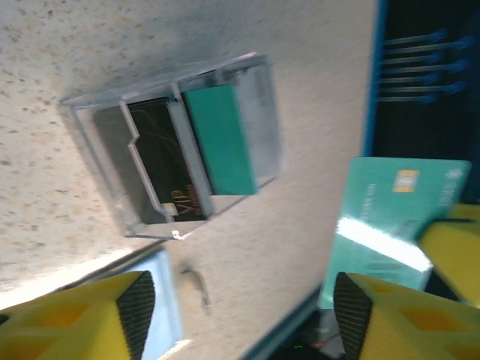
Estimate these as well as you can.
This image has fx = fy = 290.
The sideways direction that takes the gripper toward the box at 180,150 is left.
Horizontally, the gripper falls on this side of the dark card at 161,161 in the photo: right
